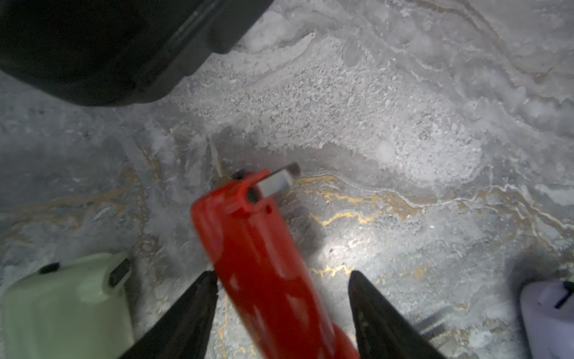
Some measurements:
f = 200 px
Prompt: In the tool frame, what's the up-or-down component of the offset to the red flashlight located at (263, 263) from the tool axis, in mm?
Response: 23 up

Prompt: How far left or right of the fingertips is the red flashlight located at (263, 263), in mm?
Response: 7 left

Prompt: You're trying to reach the pale green flashlight located at (62, 305). Move left or right?
Response: left

